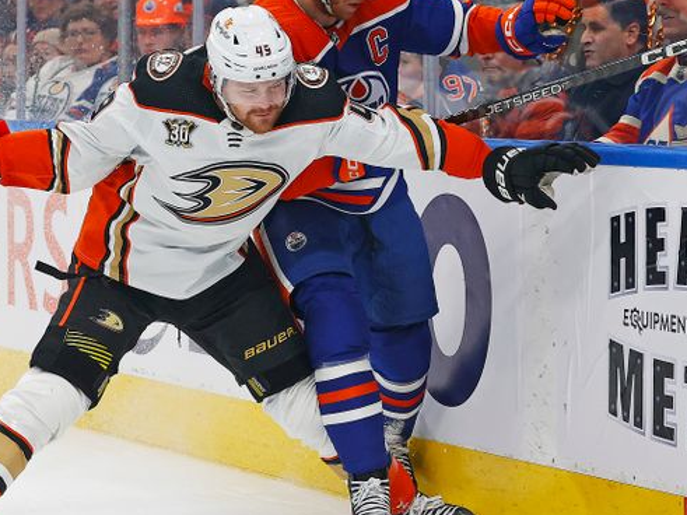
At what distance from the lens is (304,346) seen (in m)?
7.41

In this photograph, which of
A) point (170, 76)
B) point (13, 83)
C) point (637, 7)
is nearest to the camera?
point (170, 76)

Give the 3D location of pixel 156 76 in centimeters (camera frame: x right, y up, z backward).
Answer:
(-37, 36, -687)

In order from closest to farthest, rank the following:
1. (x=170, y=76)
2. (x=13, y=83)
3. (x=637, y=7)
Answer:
(x=170, y=76), (x=637, y=7), (x=13, y=83)

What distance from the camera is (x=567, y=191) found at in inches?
294

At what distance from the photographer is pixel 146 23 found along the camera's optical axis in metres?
10.6

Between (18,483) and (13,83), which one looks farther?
(13,83)

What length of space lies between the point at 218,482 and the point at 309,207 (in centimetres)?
153

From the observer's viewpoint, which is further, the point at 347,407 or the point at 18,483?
the point at 18,483

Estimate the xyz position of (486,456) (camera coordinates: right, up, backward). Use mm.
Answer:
(326, -455, -7918)

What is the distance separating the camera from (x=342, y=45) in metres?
7.54

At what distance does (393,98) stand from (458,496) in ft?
3.21

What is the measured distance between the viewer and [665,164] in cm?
699

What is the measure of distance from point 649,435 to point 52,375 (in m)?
1.23

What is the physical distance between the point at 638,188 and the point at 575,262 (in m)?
0.38

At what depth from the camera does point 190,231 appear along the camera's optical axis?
7.20m

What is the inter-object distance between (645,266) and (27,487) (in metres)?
2.37

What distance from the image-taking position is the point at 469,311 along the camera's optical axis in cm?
805

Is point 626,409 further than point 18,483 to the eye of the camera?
No

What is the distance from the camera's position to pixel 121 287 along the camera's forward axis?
24.1 feet

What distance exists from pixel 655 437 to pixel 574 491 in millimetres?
455

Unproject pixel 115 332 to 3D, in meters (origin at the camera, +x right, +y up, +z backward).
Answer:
(-0.48, -0.16, -7.26)

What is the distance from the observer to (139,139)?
6912mm
